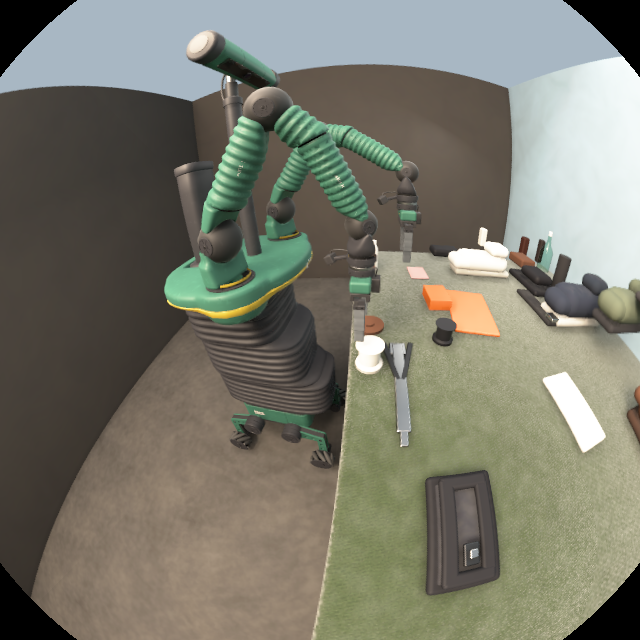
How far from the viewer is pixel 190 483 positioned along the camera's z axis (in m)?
0.973

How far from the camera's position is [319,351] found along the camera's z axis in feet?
3.322

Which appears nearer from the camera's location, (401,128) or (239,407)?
(239,407)

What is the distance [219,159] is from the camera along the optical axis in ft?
7.197

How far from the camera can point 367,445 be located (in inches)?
17.92

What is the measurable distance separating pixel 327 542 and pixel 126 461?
4.302 ft

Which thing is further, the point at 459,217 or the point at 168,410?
the point at 459,217

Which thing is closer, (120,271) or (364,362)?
(364,362)

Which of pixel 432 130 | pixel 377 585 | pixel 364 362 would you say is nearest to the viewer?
pixel 377 585

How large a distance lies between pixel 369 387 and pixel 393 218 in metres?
2.293

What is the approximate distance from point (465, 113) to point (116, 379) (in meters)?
4.067

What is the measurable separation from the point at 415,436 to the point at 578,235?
210.0cm

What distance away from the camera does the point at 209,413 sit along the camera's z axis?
1.385 meters

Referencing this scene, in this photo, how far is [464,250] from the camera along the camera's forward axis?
1.061 metres

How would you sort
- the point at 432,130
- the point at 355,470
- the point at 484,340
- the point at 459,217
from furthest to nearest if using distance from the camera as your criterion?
the point at 459,217 → the point at 432,130 → the point at 484,340 → the point at 355,470

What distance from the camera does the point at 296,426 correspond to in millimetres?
1002

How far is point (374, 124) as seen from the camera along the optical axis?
5.982 ft

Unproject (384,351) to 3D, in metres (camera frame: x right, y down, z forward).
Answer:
(0.187, 0.091, 0.680)

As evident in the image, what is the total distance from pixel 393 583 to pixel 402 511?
0.472 feet

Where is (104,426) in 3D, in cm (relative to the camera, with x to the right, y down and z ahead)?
(-164.6, 81.4, 119.8)

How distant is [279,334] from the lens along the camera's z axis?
788mm

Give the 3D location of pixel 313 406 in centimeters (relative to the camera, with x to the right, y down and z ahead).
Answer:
(-2.7, 35.6, 95.5)

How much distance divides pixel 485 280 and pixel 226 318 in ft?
3.917
